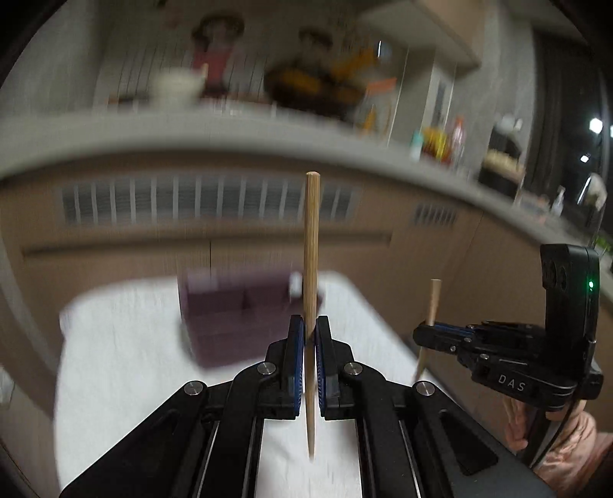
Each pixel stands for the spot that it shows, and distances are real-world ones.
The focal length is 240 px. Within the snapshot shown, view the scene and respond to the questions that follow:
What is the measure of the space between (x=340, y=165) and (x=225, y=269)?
0.965 ft

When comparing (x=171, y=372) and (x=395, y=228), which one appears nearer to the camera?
(x=171, y=372)

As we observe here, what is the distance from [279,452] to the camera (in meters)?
0.210

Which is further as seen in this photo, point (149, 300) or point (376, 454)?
point (149, 300)

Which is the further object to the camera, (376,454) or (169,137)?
(169,137)

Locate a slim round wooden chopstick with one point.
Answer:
(311, 245)

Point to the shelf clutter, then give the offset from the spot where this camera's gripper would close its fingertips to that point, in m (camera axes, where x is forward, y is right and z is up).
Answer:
[306, 77], offset (0.310, 0.001, 0.467)

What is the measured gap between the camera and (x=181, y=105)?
0.302 metres

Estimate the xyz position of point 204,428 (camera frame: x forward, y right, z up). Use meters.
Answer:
(0.056, -0.033, -0.054)

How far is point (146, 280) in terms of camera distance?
1.199ft

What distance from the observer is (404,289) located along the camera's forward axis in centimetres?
76.3

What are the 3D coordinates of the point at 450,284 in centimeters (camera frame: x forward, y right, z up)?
(80.8, 57.2, -10.0)

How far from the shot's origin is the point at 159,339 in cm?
30.3

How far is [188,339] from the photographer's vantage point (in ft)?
1.056

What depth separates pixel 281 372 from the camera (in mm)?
80

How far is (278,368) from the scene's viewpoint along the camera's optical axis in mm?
81

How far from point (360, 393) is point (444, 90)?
52.17 inches

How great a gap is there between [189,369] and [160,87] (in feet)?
1.486

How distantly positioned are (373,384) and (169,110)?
1.162 ft
